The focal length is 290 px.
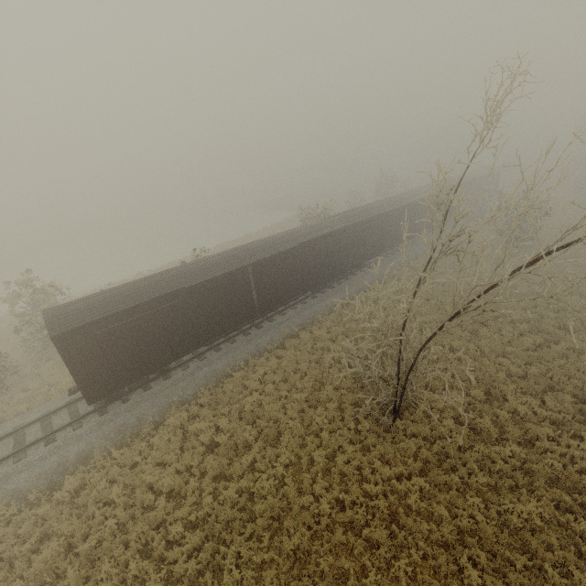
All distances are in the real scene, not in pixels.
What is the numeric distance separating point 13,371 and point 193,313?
12365mm

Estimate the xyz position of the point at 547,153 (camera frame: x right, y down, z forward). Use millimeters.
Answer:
(3933, -2161, 4535)

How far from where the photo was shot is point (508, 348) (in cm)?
1517

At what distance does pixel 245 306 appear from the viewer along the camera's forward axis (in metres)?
17.3

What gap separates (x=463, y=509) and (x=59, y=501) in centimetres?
1434

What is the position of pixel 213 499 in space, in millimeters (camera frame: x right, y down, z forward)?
(-2834, 7388, 10484)

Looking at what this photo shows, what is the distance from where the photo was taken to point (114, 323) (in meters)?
12.7

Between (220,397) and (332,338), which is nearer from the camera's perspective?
(220,397)

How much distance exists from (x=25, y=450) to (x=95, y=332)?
583 cm

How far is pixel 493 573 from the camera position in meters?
7.80

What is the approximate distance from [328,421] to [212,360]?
7601 millimetres

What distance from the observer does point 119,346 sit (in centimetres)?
1310

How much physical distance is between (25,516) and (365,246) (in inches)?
936

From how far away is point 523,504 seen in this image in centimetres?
911

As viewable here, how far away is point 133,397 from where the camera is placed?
14.6 m

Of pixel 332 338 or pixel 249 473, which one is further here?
pixel 332 338

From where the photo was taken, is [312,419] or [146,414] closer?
[312,419]

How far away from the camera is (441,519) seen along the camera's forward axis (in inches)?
361

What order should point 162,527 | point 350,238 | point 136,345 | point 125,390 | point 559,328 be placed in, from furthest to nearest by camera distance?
1. point 350,238
2. point 559,328
3. point 125,390
4. point 136,345
5. point 162,527

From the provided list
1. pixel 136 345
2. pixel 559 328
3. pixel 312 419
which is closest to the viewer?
pixel 312 419

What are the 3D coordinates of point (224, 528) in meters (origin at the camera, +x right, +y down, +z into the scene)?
(-2.24, 7.74, 9.62)
